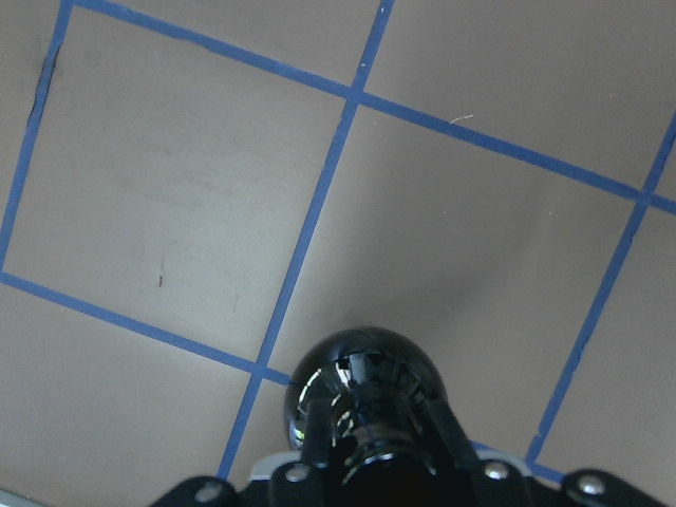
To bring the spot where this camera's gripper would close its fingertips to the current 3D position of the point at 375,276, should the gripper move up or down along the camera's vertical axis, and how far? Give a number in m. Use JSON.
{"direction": "up", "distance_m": 0.039}

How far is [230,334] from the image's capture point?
0.410m

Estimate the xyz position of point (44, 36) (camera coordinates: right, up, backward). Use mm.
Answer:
(-239, 174, -390)

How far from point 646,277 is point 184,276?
374 mm

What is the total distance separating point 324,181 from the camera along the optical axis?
0.392 metres

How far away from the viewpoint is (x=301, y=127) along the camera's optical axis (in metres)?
0.388

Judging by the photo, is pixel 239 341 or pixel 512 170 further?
pixel 239 341

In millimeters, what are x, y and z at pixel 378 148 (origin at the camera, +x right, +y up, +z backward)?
(28, 83, -386)

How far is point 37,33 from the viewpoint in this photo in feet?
1.279

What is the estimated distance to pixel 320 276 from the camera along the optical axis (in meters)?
0.401

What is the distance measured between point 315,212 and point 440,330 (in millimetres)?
140

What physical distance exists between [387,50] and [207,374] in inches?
11.90

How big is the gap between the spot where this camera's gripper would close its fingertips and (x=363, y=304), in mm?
242

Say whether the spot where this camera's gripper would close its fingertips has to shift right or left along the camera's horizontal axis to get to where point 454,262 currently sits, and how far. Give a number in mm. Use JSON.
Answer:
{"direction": "right", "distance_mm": 78}

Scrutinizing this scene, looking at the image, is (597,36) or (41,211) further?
(41,211)

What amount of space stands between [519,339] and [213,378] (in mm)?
256

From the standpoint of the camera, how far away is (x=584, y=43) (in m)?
0.370

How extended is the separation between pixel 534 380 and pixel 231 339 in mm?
253

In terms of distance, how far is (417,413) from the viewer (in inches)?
6.91

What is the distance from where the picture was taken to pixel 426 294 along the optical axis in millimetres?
398

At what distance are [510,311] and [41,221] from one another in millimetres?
395

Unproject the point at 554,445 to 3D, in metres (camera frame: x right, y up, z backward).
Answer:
(0.176, -0.161, -0.406)

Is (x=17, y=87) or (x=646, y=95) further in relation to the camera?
(x=17, y=87)

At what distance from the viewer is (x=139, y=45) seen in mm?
387

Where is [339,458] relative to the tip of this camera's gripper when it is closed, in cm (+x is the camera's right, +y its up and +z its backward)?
(-1.3, -0.2, 1.8)
